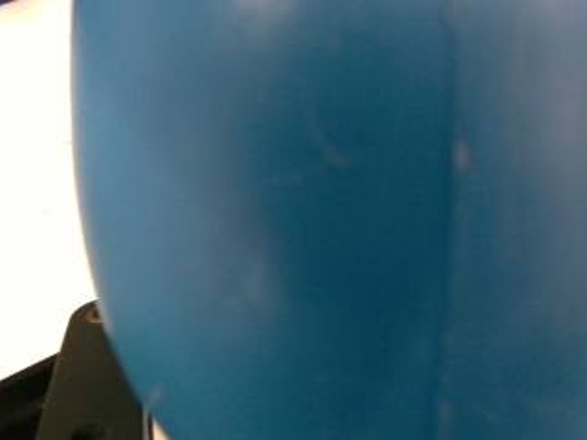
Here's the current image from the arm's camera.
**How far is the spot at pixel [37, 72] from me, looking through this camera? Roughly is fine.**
approximately 11 inches

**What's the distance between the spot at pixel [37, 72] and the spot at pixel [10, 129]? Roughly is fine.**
approximately 2 inches

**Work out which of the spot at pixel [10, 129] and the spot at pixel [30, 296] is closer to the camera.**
the spot at pixel [30, 296]

